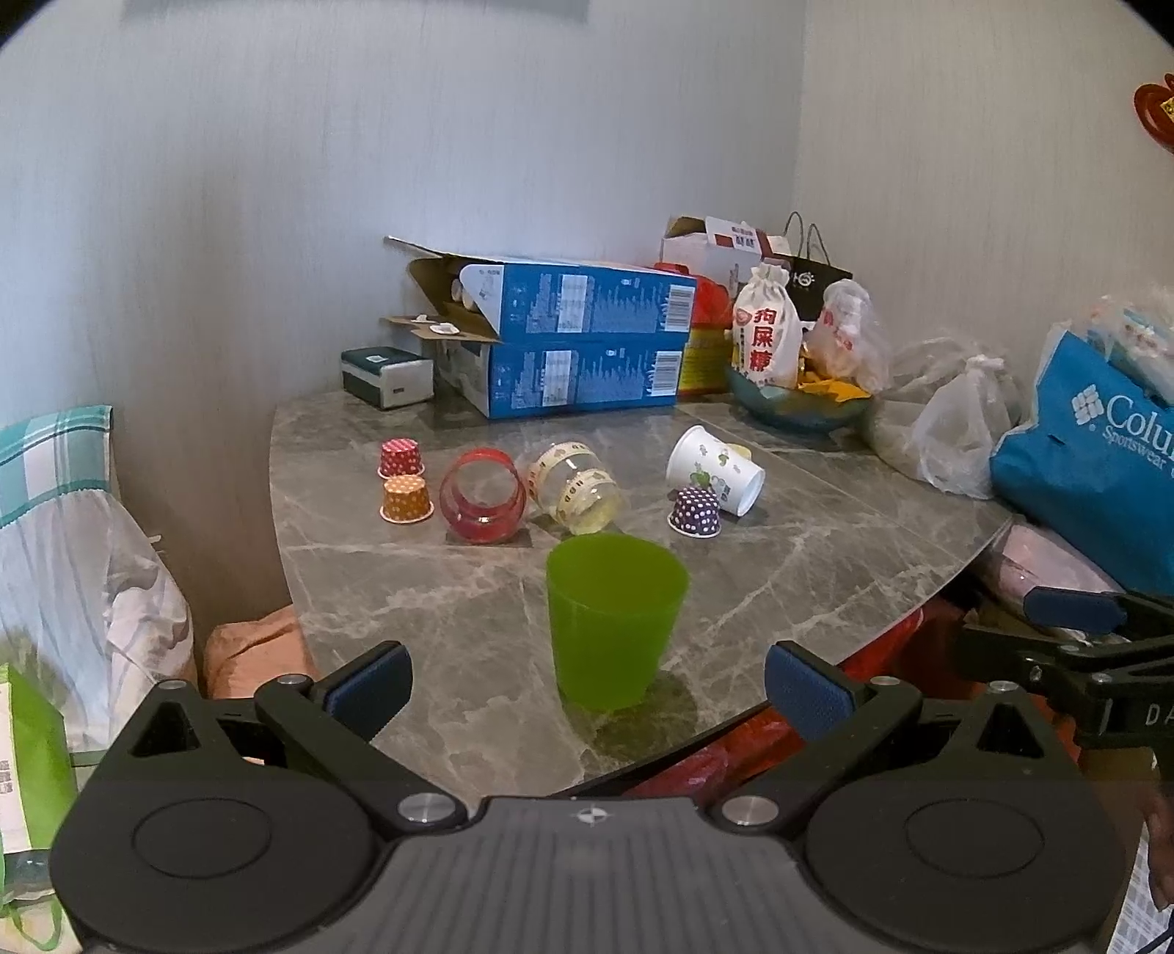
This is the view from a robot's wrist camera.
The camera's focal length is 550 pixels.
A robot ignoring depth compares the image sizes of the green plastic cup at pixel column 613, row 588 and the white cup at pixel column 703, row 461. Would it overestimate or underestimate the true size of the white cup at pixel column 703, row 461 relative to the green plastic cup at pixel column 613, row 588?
underestimate
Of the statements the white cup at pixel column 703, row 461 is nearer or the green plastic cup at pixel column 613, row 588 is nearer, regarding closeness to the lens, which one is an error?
the white cup is nearer
